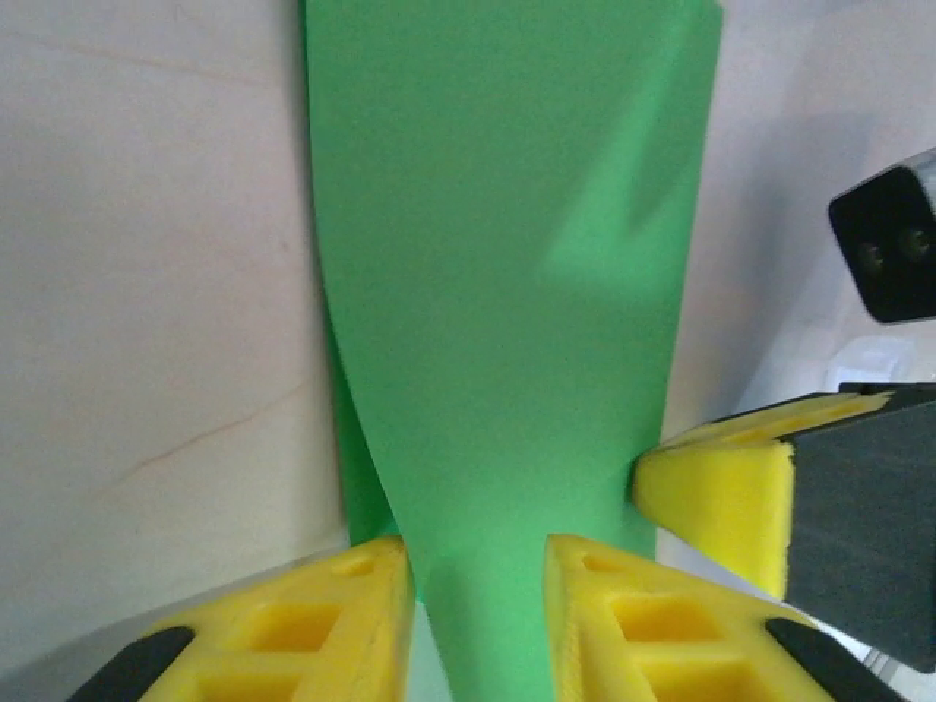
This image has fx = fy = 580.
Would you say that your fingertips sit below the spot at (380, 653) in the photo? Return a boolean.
False.
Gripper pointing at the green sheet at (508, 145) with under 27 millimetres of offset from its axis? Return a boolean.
false
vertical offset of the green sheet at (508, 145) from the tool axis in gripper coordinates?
6.0 centimetres up.
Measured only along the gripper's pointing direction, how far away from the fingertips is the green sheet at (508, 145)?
Approximately 4.0 centimetres.
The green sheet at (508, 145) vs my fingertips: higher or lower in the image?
Higher.
